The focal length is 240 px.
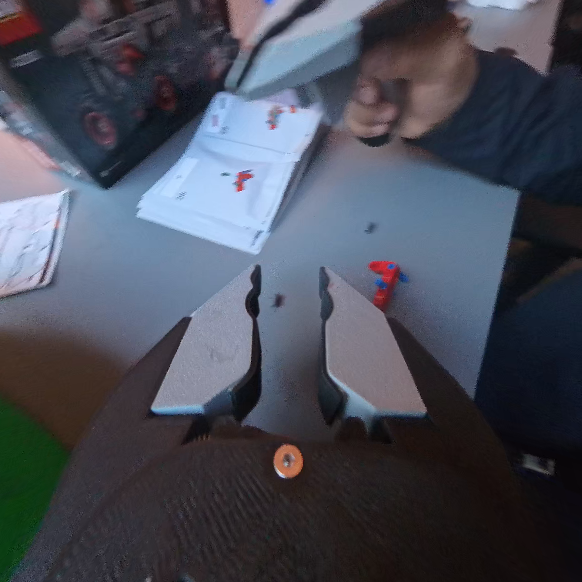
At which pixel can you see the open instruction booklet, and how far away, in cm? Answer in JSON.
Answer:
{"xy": [236, 182], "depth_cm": 23.9}

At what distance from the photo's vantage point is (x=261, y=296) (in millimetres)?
191

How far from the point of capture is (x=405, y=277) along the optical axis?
19.1cm

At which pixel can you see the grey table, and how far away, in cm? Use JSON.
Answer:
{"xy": [409, 220], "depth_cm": 22.6}

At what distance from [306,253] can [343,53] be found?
12.4 cm

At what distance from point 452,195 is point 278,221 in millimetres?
174

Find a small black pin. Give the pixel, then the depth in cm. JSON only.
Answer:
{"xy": [279, 300], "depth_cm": 18.9}

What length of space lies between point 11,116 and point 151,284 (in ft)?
0.628

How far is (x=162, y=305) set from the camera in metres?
0.188

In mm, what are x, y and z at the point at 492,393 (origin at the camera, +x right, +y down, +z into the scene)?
(178, 91, 216)

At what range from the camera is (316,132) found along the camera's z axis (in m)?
0.257

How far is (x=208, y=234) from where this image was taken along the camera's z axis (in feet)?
0.721

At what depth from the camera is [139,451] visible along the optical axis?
0.055 metres

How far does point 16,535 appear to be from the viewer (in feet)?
0.237

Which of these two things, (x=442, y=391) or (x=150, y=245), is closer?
(x=442, y=391)

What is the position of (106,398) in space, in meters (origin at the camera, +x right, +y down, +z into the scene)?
(-0.118, 0.068, 0.156)

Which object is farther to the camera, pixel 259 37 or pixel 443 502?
pixel 259 37

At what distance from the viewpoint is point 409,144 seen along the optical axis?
28.2 cm

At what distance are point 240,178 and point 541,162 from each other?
0.281 metres

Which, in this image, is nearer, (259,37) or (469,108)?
(259,37)
